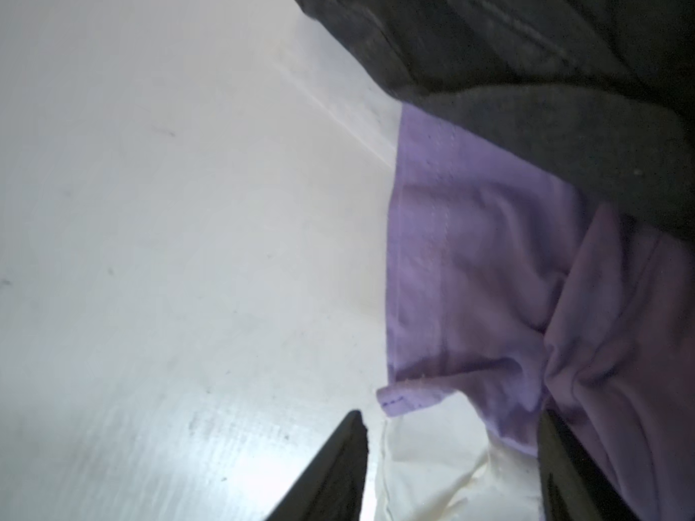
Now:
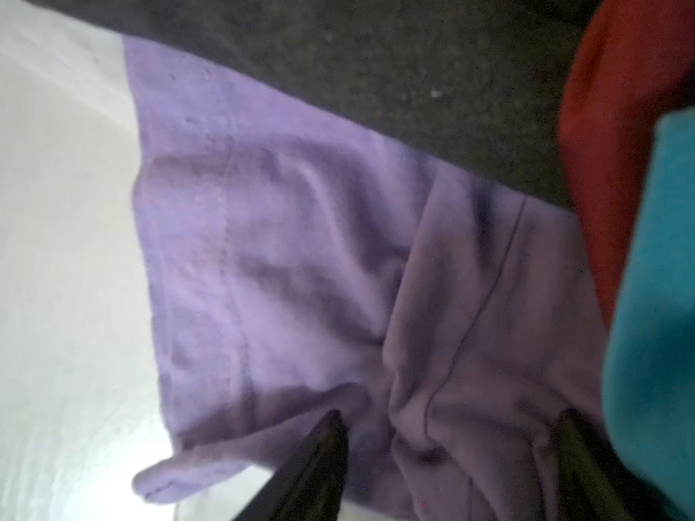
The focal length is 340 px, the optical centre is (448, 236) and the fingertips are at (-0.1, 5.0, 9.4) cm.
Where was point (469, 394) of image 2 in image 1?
[605, 374]
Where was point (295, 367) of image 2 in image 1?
[479, 336]
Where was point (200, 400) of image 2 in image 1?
[412, 349]
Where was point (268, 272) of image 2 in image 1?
[471, 269]
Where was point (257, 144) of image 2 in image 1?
[468, 183]
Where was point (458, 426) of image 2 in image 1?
[595, 396]
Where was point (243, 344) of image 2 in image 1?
[444, 316]
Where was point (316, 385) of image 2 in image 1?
[491, 352]
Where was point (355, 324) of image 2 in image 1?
[523, 314]
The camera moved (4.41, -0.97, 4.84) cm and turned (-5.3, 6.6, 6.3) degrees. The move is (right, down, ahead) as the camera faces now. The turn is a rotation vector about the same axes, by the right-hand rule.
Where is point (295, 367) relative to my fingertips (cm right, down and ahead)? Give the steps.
In image 1: (479, 336)
Lens distortion: small
Corrected for the turn = (479, 336) rotated by (5.3, -6.6, -6.3) degrees = (448, 300)
Parallax in x = 448 - 295 = 153 px
Pixels from centre = 448 - 448 = 0 px
Depth = (focal length * move right - pixels from centre * move ahead) / parallax = (340 * 4.41 - 0 * 4.84) / 153 = (1499.4 - 0) / 153 = 1499.4 / 153 = 9.8 cm
Right of the camera ~ -4.4 cm
Down from the camera ~ 3.5 cm
From the fingertips = (right, down, depth) - fingertips = (-4.4, 3.5, 9.8) - (-0.1, 5.0, 9.4) = (-4.3, -1.5, 0.4) cm
Would closing now pinch that exact spot? maybe
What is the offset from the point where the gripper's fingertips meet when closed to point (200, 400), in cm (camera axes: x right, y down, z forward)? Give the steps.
In image 1: (412, 349)
Lens distortion: small
Corrected for the turn = (412, 349) rotated by (5.3, -6.6, -6.3) degrees = (384, 322)
Parallax in x = 384 - 200 = 184 px
Pixels from centre = 384 - 448 = -64 px
Depth = (focal length * move right - pixels from centre * move ahead) / parallax = (340 * 4.41 - (-64) * 4.84) / 184 = (1499.4 - (-309.76)) / 184 = 1809.16 / 184 = 9.8 cm
Right of the camera ~ -7.2 cm
Down from the camera ~ 4.4 cm
From the fingertips = (right, down, depth) - fingertips = (-7.2, 4.4, 9.8) - (-0.1, 5.0, 9.4) = (-7.1, -0.6, 0.4) cm
Would closing now pinch that exact spot? no
